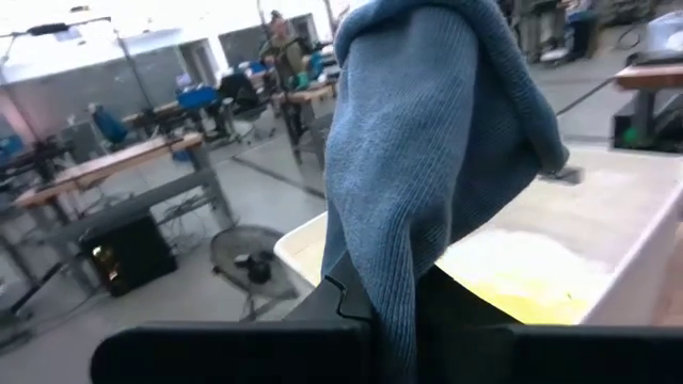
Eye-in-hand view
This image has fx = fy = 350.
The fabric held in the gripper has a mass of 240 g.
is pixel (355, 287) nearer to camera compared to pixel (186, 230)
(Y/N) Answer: Y
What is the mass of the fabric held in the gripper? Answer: The fabric has a mass of 240 g.
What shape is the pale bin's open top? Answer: Roughly rectangular
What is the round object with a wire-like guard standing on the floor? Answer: It is a floor fan.
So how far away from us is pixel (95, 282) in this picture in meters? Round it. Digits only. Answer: 2.6
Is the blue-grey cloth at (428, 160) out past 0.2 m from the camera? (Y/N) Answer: N
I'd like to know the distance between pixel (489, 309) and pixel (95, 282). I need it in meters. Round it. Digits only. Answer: 3.2
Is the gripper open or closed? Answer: The gripper is closed on the fabric it is holding.
